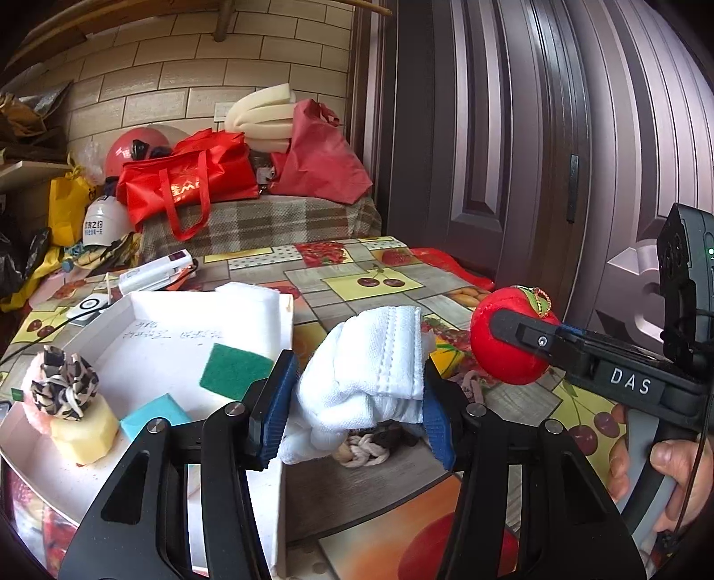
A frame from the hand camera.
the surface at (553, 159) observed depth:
41 centimetres
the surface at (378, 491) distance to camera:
15 centimetres
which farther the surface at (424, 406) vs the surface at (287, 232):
The surface at (287, 232)
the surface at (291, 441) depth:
10 centimetres
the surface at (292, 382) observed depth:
10 centimetres
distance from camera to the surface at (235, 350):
20 centimetres
